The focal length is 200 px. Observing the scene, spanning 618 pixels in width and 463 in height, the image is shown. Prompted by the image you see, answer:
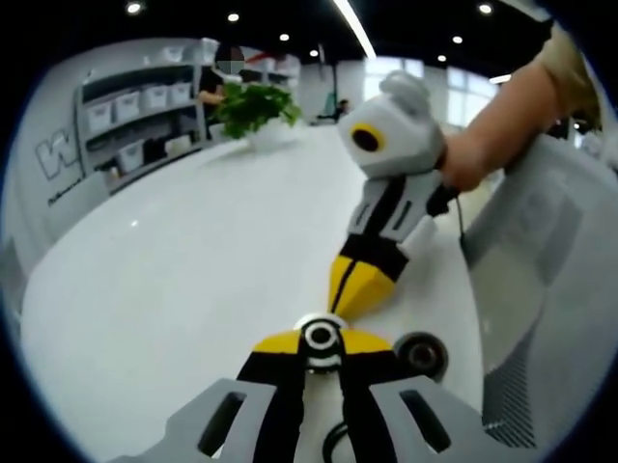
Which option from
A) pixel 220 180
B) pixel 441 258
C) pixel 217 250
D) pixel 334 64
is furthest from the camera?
pixel 334 64

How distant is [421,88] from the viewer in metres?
0.109

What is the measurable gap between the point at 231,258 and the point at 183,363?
0.129 meters

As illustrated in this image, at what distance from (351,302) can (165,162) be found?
8.478ft

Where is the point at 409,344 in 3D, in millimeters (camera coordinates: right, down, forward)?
(61, 71, 110)

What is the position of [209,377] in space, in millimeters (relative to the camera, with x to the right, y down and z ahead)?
(-77, 102, 107)

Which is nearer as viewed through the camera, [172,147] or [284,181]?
[284,181]

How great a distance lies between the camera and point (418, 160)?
0.431 ft

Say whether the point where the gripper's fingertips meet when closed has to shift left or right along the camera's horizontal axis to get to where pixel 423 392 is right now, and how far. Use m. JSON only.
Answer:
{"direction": "right", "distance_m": 0.031}

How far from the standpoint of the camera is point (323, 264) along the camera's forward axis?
0.205 meters

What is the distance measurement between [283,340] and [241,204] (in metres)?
0.287

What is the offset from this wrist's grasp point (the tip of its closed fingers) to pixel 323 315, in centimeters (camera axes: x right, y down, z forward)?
(0.2, -0.3, 1.9)

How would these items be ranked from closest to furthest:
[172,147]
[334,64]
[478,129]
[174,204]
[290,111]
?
[478,129]
[174,204]
[290,111]
[334,64]
[172,147]

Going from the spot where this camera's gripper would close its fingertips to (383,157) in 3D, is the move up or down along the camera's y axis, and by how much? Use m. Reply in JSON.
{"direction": "up", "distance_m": 0.120}

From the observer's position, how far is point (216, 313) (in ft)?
0.514

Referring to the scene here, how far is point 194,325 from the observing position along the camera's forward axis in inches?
5.66

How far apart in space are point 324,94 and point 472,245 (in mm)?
4607

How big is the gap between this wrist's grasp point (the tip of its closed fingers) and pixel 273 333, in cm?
4.8

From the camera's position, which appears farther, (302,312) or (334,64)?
(334,64)

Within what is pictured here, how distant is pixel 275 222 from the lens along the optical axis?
27.8cm

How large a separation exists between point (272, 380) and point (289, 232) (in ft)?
0.664

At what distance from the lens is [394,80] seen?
110 mm

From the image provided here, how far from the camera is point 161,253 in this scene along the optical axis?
0.750 ft

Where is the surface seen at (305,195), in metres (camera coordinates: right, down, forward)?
(-0.018, -0.070, 0.347)

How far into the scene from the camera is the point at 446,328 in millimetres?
132

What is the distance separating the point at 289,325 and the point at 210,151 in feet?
3.584

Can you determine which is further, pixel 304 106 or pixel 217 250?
pixel 304 106
